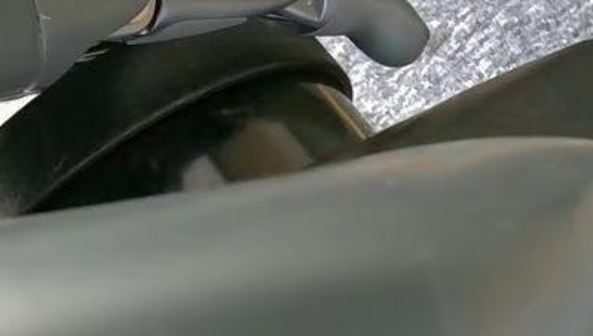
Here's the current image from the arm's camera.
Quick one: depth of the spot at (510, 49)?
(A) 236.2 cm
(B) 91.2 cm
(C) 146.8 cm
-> B
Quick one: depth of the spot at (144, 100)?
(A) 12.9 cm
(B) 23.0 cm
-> A
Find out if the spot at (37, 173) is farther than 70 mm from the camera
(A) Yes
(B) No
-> A
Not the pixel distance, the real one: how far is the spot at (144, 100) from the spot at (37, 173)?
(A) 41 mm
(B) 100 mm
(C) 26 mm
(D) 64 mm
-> C
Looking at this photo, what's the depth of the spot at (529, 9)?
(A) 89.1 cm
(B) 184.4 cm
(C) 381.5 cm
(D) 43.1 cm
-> A
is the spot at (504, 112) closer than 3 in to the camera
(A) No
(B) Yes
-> A
